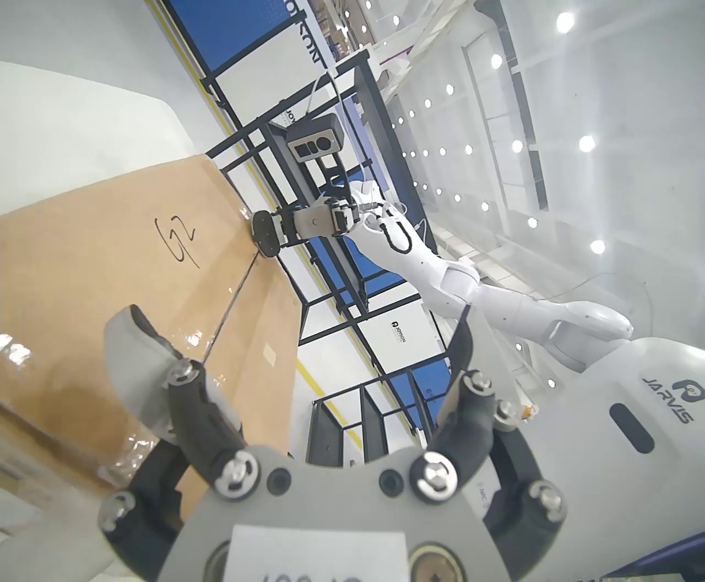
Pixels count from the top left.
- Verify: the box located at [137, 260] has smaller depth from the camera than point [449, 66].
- Yep
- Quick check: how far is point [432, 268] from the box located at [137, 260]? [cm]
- 47.0 cm
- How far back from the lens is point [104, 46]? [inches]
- 54.5 in
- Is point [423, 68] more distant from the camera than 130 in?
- Yep
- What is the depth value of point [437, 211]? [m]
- 5.888 m
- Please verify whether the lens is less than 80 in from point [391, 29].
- Nope
